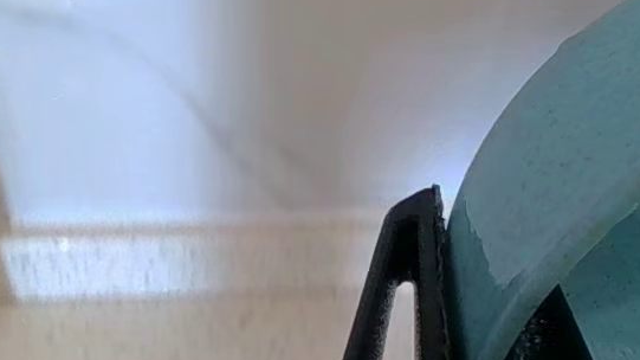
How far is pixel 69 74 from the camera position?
381mm

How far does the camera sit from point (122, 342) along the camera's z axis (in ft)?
1.339

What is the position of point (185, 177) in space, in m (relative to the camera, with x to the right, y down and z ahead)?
(-0.070, -0.001, 0.413)

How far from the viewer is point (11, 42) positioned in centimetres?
37.3

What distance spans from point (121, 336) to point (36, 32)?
158 mm

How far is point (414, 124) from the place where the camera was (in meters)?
0.401

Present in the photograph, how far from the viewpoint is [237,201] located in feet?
1.384

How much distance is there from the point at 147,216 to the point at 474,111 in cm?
18.4

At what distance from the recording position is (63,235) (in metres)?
0.424

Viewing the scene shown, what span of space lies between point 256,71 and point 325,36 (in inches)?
1.51

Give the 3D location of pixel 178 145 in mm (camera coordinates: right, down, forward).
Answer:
(-71, -17, 403)

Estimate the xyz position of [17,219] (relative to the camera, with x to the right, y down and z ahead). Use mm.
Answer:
(-163, 22, 428)

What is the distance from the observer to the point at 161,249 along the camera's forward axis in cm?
42.3

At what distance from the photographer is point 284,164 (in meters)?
0.410

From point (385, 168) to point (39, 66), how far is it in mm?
177

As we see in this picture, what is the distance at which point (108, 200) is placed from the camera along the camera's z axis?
0.420 metres
